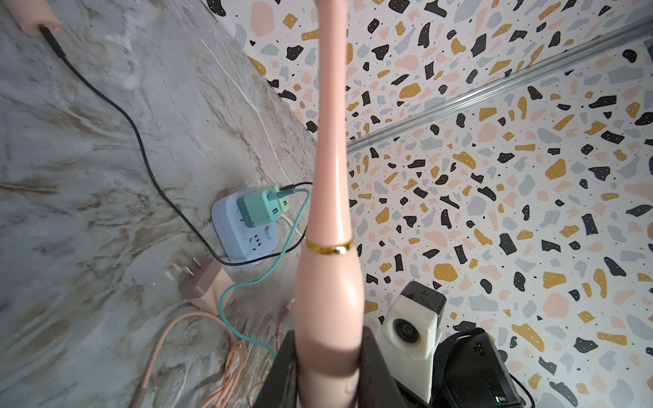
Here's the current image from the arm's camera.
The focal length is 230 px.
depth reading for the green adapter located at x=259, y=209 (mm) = 295
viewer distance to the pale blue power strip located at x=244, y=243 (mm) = 301
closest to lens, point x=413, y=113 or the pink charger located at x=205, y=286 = pink charger located at x=205, y=286
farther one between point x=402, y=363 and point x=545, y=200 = point x=545, y=200
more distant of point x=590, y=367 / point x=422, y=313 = point x=590, y=367
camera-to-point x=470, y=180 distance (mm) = 743
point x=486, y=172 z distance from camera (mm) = 731
